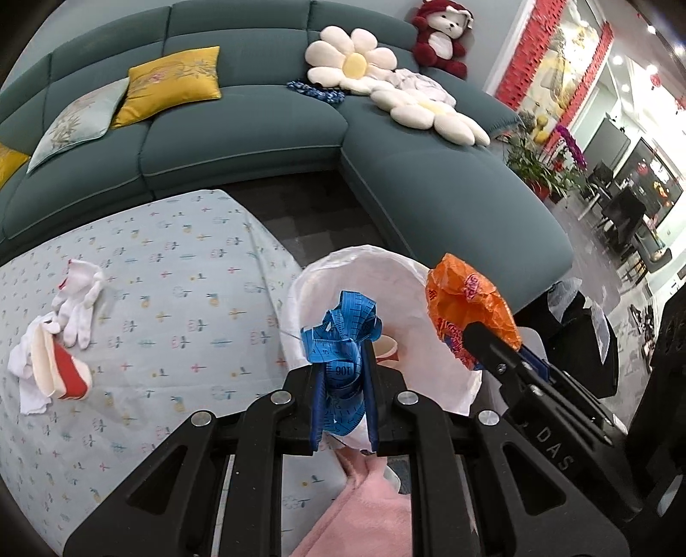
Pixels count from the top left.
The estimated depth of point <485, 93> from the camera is 107.0 centimetres.
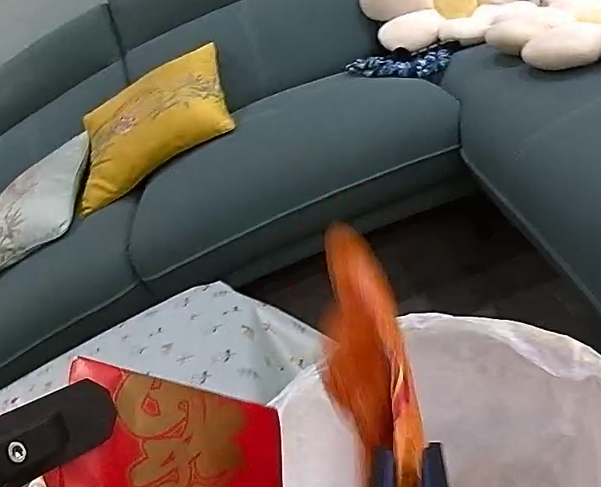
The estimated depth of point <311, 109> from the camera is 101.5 centimetres.
